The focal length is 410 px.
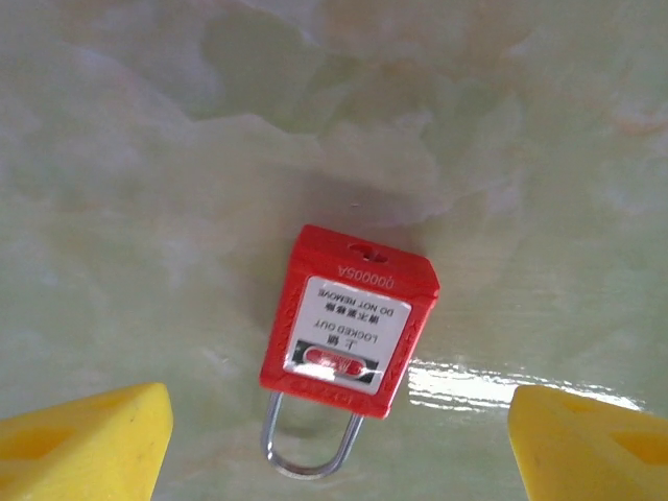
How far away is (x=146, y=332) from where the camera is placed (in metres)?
0.136

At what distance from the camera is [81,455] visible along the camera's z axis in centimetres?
6.3

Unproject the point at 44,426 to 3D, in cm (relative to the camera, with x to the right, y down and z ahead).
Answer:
(-5.0, 3.1, 7.0)

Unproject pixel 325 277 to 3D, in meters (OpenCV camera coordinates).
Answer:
(-0.002, 0.007, 0.102)

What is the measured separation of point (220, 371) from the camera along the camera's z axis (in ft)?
0.459

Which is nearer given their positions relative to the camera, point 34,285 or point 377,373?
point 377,373

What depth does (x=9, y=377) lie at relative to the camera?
0.147m

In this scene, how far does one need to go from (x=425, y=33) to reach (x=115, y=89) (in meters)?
0.082

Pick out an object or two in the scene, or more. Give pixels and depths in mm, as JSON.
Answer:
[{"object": "red padlock", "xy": [350, 318], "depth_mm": 106}]

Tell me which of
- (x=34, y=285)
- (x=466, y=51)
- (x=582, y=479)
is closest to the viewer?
(x=582, y=479)

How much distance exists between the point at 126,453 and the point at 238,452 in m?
0.086

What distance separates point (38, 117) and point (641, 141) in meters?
0.162

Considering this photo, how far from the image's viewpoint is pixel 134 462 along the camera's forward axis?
0.258ft

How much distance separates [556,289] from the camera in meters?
0.121

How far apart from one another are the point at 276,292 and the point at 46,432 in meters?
0.068

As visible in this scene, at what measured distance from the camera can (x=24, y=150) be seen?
0.382 feet

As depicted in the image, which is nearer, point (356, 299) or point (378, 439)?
point (356, 299)

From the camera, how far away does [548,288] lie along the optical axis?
12.2 centimetres
